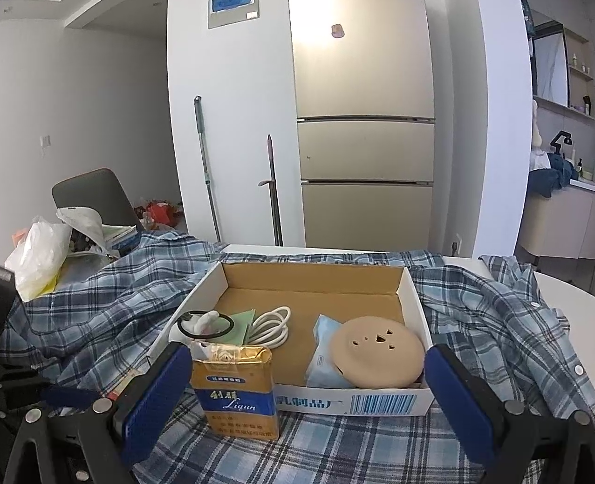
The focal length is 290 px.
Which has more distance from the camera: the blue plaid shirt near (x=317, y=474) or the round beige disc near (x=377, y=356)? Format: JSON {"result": "round beige disc"}
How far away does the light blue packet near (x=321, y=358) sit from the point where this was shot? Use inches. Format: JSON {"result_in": 8.4}
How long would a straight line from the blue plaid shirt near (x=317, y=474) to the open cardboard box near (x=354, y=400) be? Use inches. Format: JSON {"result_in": 2.5}
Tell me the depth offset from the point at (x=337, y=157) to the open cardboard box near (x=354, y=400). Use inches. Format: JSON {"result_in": -34.3}
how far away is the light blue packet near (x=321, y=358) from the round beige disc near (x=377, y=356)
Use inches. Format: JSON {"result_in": 1.8}
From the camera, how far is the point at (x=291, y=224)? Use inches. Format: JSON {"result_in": 68.8}
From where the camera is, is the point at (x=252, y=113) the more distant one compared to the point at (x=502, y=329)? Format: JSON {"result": true}
